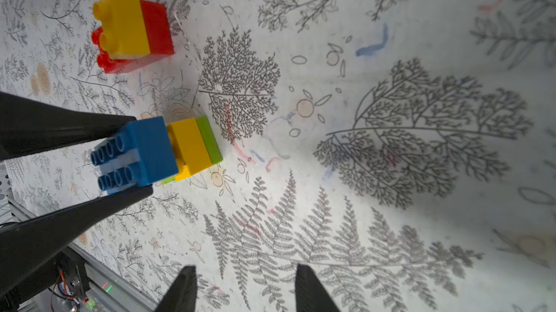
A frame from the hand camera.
### Please report the up or down distance, in the wrist camera image, between the gripper's pointing line and the blue plastic brick near (134,159). [centimeters] No need to be exact. Just the number. Count down as positive.
-2

### how far from the green brick near (204,128) are the gripper tips right now
[centimeters] No need to be exact. Just the number.
9

### State the distance between the gripper fingertips and the small yellow plastic brick near (117,10). [centimeters] No need to be exact. Just the number.
15

### Is the gripper going to be short of the blue plastic brick near (134,159) even after moving 9.9 centimeters in the direction it points? Reply YES or NO.
NO

